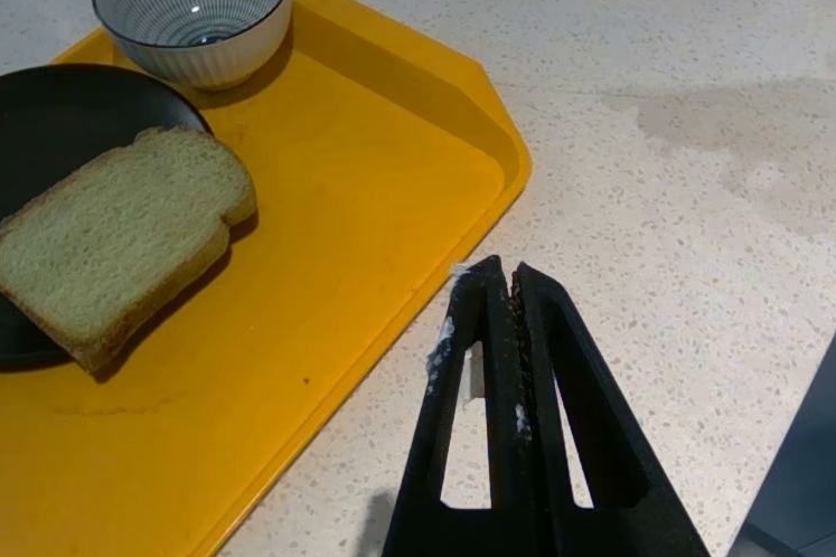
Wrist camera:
What's the bread at 94,255's width, in millimeters? A rough figure will do.
Answer:
roughly 133 millimeters
Distance between the bread at 94,255 and the black plate at 15,132 please
Give it in millimeters. A rough figure will do.
Answer:
roughly 132 millimeters
